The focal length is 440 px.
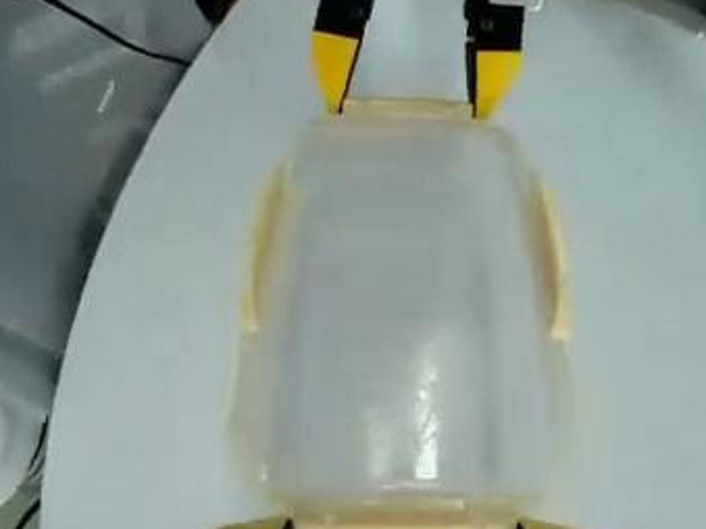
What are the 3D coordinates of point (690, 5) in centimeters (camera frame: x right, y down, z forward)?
(340.7, -299.9, 305.8)

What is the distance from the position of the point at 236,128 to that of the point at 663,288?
0.336 meters

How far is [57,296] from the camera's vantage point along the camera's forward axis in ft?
0.859

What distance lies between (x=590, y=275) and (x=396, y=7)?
40.3 centimetres

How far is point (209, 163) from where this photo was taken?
0.311 metres

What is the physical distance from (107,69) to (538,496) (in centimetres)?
47.0

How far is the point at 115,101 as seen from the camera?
13.81 inches

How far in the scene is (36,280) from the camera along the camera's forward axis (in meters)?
0.248

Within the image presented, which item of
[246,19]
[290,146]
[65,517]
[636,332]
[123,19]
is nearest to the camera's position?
[65,517]

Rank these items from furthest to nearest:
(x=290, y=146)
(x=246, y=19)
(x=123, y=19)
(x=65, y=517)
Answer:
(x=246, y=19)
(x=123, y=19)
(x=290, y=146)
(x=65, y=517)

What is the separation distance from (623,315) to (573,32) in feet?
1.415

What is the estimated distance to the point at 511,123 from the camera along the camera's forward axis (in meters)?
0.334

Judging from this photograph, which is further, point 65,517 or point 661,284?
point 661,284

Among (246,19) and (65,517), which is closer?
(65,517)

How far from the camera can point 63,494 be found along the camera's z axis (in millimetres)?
179

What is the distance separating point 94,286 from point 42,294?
45 millimetres

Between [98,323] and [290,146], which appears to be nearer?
[98,323]

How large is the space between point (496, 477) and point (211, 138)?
12.04 inches

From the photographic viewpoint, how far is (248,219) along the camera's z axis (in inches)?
10.87

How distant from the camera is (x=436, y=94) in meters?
0.354

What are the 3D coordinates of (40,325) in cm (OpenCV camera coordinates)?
(-21.0, 3.1, 23.9)

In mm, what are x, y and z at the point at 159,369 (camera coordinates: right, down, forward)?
(-107, 54, 220)

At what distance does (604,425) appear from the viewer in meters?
0.195
